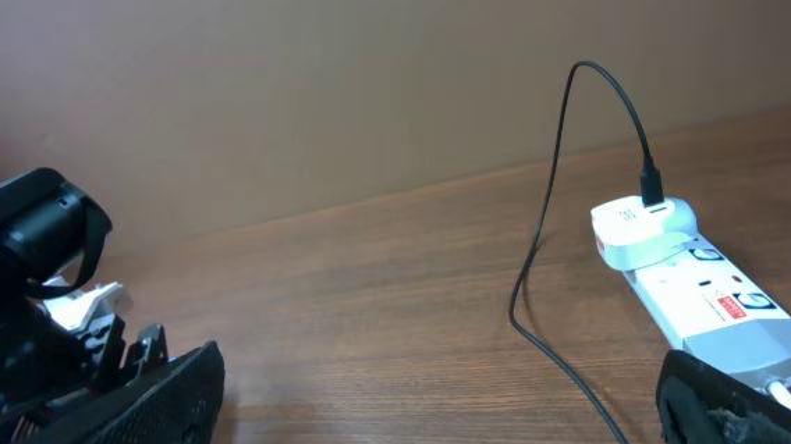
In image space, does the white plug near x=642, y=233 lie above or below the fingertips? above
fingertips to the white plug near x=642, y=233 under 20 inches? yes
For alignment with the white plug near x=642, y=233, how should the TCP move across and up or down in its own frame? right: 5.5 inches and down: 3.1 inches
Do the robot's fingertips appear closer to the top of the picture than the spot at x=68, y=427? yes
